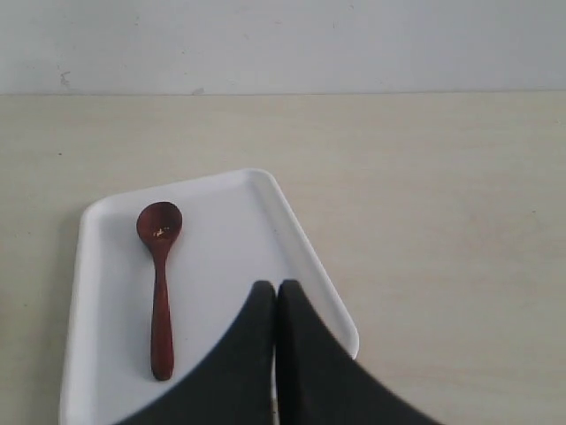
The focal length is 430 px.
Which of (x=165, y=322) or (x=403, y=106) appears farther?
(x=403, y=106)

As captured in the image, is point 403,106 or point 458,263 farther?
point 403,106

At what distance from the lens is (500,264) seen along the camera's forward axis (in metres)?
0.35

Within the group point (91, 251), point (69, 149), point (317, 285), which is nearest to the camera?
point (317, 285)

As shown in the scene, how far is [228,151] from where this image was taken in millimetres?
530

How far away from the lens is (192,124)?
1.956 feet

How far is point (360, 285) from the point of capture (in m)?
0.35

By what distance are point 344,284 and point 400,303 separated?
0.04 metres

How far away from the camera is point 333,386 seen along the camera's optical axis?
6.9 centimetres

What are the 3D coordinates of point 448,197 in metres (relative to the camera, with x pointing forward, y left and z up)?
(0.428, -0.165, -0.003)

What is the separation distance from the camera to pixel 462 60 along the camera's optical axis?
598 millimetres

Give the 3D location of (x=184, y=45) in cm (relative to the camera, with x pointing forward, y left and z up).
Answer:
(63.8, 14.0, 21.7)

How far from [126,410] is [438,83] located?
0.56 m

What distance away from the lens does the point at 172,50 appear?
25.34 inches

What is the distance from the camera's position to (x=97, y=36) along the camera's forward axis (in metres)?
0.65

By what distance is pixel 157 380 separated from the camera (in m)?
0.29

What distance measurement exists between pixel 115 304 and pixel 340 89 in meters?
0.44

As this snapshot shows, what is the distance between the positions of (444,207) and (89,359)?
32.5 centimetres

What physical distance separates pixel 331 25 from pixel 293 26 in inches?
2.05

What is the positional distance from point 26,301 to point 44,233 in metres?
0.09

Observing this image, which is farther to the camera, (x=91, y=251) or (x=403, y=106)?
(x=403, y=106)

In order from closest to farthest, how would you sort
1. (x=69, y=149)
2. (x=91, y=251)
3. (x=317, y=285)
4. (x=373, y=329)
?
(x=373, y=329) < (x=317, y=285) < (x=91, y=251) < (x=69, y=149)

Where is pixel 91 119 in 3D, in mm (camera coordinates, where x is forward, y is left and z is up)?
(629, 271, 107)
